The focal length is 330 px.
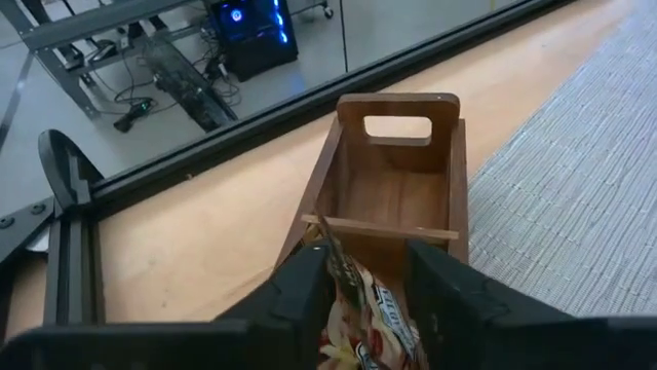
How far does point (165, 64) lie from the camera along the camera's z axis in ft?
4.511

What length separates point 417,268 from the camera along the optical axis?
0.090m

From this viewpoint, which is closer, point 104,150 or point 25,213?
point 25,213

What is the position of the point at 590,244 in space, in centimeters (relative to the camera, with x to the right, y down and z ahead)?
(13.9, 3.0, 17.6)

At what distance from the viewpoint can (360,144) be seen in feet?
0.700

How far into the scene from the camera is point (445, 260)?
85 millimetres

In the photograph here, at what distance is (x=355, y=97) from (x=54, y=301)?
20.0 centimetres

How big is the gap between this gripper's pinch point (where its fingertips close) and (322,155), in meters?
0.091

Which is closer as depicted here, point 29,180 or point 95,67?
point 29,180

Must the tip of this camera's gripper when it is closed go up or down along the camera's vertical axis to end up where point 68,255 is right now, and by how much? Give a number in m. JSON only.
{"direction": "down", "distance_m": 0.022}

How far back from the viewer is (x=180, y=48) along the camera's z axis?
235.1 centimetres

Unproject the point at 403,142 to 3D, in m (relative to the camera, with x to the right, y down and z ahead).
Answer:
(0.046, -0.029, 0.211)

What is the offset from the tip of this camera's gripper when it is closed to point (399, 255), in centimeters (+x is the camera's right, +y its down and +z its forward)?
(2.2, 1.3, 4.8)

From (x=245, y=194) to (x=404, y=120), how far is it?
0.140 m

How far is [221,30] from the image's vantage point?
1.973 m

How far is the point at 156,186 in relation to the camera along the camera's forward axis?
0.252 metres

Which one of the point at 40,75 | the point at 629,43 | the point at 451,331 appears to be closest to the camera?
the point at 451,331

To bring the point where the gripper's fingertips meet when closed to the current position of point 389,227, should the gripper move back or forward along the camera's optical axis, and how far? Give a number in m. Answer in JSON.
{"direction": "forward", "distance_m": 0.041}

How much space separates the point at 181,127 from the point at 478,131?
192.3 cm

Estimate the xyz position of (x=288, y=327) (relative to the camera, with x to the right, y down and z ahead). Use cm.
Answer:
(-0.7, 2.3, 5.6)

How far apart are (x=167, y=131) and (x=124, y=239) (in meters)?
1.880

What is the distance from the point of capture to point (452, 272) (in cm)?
7.8

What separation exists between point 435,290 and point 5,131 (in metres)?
3.044

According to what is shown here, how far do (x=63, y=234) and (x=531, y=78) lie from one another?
379mm

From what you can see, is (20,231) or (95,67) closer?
(20,231)

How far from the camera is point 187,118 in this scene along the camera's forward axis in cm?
194.1

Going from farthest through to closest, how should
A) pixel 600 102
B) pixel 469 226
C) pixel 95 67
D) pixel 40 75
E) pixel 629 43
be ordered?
pixel 40 75, pixel 95 67, pixel 629 43, pixel 600 102, pixel 469 226
